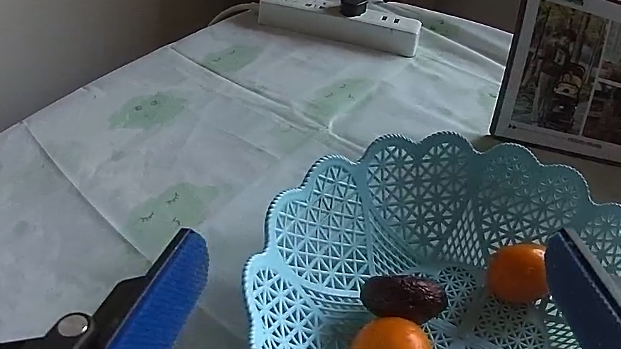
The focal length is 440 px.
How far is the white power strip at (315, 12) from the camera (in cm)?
51.0
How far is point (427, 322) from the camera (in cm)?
21.2
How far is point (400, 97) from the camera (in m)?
0.406
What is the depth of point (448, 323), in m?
0.212
